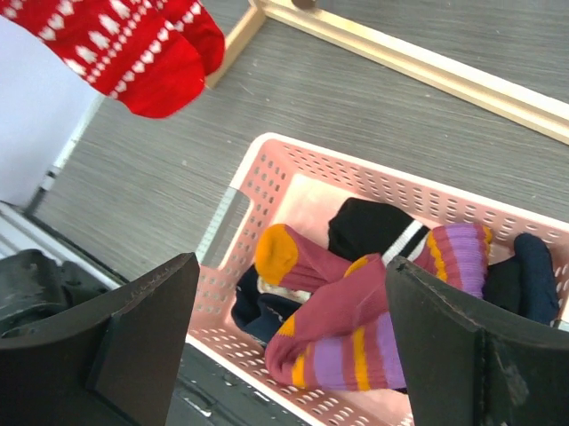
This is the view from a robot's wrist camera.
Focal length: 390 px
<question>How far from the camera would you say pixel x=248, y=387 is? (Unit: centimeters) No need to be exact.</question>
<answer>about 39 centimeters</answer>
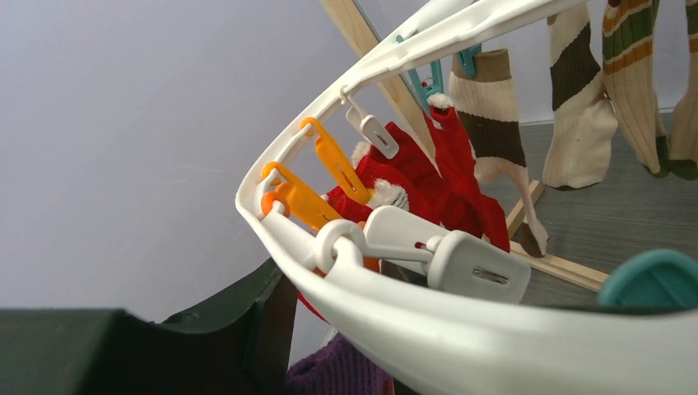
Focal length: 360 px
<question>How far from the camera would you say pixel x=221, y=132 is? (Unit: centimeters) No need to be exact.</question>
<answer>about 59 centimeters</answer>
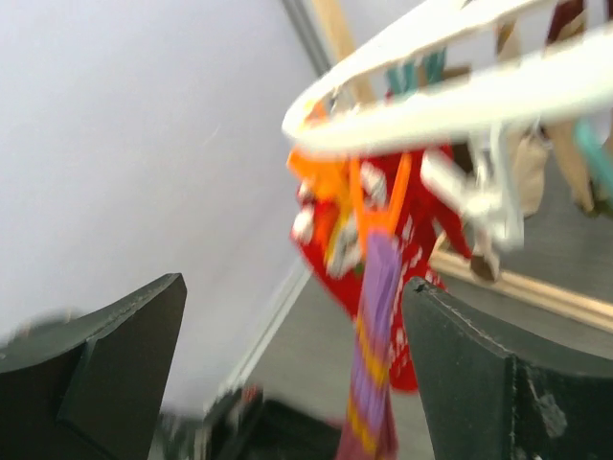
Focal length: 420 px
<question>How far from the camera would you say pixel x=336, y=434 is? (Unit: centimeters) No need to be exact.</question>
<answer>about 29 centimeters</answer>
